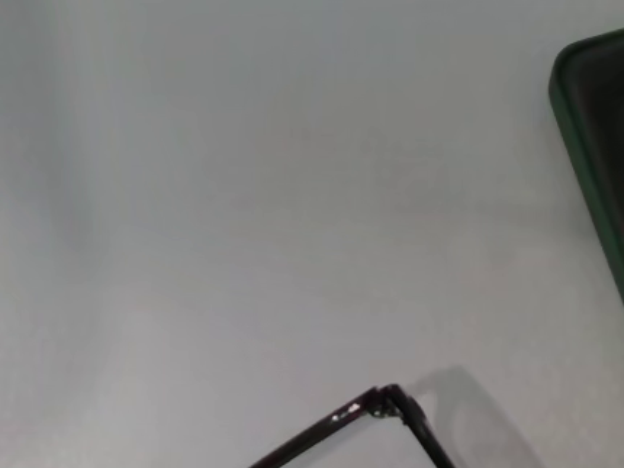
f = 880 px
Find the can. Give the pixel, then the depth in centimeters.
I don't see any can in this image.
Locate the tray and estimate the distance from the camera (centimeters).
584,89, 20.4 cm
